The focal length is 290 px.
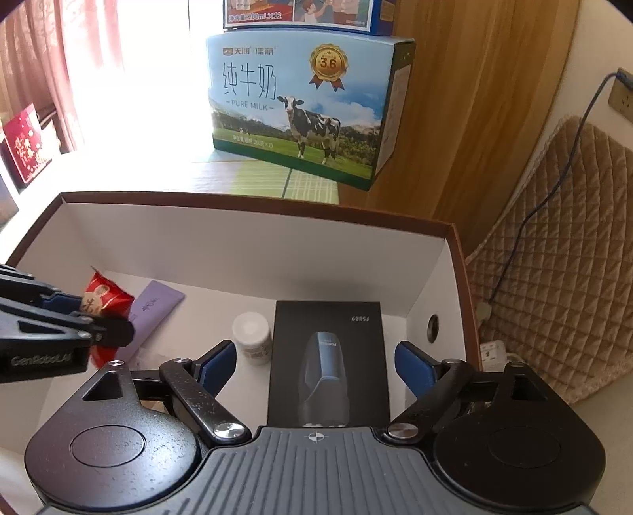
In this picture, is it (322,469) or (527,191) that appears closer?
(322,469)

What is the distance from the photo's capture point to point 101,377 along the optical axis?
0.069 meters

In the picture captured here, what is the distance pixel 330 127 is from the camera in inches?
12.91

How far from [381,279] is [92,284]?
0.208 m

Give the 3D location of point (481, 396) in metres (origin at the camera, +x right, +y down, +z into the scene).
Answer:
(0.052, 0.038, 0.076)

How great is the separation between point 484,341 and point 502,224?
0.839 ft

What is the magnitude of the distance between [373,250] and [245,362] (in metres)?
0.134

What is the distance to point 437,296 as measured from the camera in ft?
0.613

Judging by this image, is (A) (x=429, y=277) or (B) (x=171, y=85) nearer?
(A) (x=429, y=277)

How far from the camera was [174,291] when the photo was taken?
0.263m

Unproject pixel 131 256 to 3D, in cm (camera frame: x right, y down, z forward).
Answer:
(-17.8, -1.7, 24.8)

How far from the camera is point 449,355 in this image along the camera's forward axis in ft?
0.497

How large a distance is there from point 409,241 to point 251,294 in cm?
14.9

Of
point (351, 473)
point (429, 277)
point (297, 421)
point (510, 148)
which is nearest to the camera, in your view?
point (351, 473)

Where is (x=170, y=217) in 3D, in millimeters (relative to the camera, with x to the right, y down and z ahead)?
(-108, -42, 199)

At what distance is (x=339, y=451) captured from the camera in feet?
0.171

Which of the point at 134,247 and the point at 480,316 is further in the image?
the point at 480,316

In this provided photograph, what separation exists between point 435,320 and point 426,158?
46.7cm

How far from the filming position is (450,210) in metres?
0.635

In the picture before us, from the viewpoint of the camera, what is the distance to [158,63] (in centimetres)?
102.0

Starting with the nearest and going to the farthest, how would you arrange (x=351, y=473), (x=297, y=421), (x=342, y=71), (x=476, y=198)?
(x=351, y=473), (x=297, y=421), (x=342, y=71), (x=476, y=198)

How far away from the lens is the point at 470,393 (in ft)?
0.253

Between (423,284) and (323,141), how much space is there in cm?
23.1
